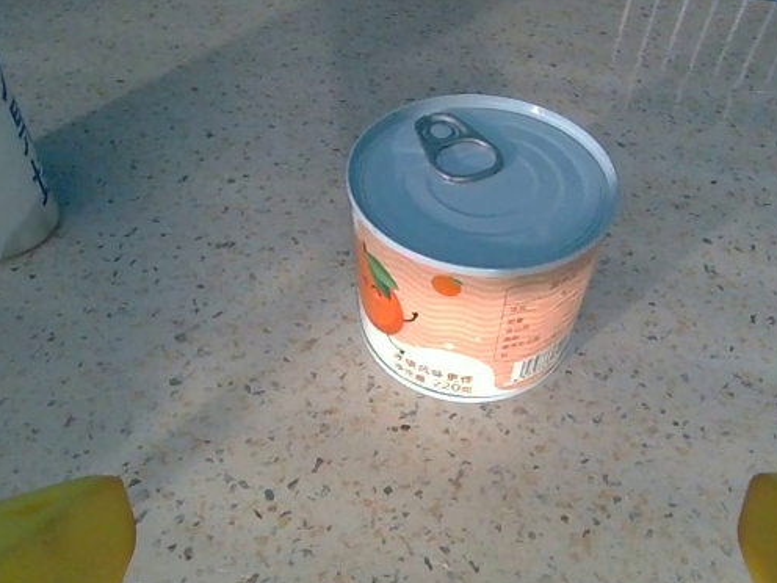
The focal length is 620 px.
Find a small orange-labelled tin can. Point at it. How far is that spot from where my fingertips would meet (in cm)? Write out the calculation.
Where the fingertips would meet: at (434, 508), depth ≈ 9.3 cm
Small orange-labelled tin can: at (483, 196), depth ≈ 16.3 cm
Ahead = object depth - fingertip depth = 16.3 - 9.3 = 7.0 cm
Right of the fingertips ≈ 1.4 cm
Down from the fingertips ≈ -5.7 cm
Total distance = √(ahead² + right² + down²) = √(7.0² + 1.4² + (-5.7)²) = 9.1 cm
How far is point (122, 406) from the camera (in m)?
0.187
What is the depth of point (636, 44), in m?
0.346
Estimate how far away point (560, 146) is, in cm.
17.8
